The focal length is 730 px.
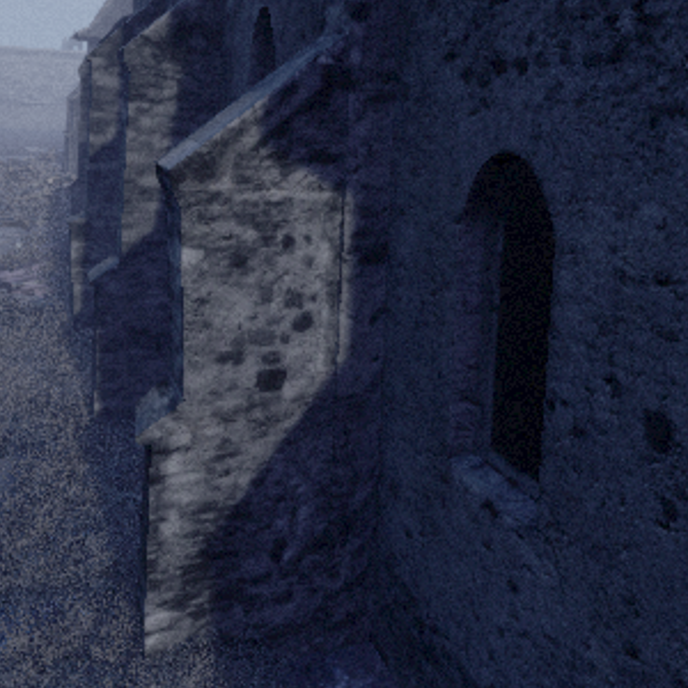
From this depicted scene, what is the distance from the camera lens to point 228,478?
233 inches

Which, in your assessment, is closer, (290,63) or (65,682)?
(290,63)

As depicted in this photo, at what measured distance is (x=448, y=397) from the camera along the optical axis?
5084 millimetres

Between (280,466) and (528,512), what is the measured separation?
2.19 m

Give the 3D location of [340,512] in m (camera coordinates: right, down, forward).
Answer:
(0.01, 1.28, 6.32)

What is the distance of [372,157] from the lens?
5.45 metres

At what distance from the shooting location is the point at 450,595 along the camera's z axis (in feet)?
17.6

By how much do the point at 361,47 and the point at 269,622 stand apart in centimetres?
454

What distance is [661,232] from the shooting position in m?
3.09

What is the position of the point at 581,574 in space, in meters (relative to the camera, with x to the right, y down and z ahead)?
(1.24, 1.15, 3.98)

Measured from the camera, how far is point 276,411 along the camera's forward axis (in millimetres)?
5895

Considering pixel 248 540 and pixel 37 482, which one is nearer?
pixel 248 540

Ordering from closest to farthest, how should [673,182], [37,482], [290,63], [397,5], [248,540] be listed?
[673,182] → [397,5] → [290,63] → [248,540] → [37,482]

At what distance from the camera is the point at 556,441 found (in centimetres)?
402

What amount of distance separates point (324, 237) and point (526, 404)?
6.60ft

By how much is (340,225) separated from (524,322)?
1.77 meters

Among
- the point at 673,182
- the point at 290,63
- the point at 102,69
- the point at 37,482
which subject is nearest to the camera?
the point at 673,182

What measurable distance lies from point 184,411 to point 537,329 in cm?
265

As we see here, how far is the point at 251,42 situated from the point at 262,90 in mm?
2650

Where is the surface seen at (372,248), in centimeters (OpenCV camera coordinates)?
(24, -77, 570)

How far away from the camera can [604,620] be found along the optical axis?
12.6 feet

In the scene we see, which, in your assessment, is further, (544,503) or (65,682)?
(65,682)

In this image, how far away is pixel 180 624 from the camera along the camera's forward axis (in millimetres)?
6137
